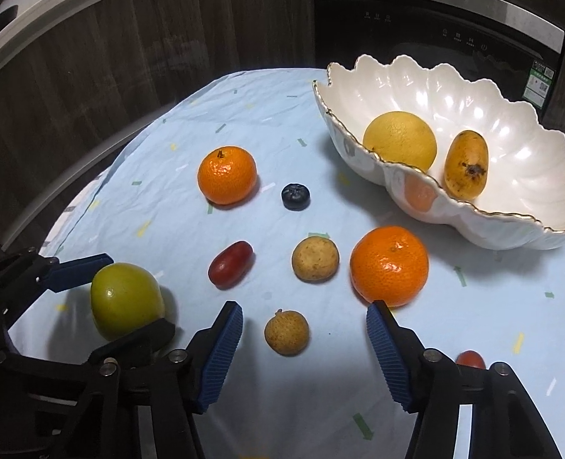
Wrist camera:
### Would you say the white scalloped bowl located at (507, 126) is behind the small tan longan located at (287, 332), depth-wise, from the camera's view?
Yes

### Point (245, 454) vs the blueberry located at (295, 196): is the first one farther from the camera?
No

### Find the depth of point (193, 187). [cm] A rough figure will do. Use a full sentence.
Along the camera's viewing axis, point (193, 187) is 22 cm out.

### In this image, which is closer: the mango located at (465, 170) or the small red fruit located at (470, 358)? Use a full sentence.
Out of the mango located at (465, 170) and the small red fruit located at (470, 358), closest to the camera is the small red fruit.

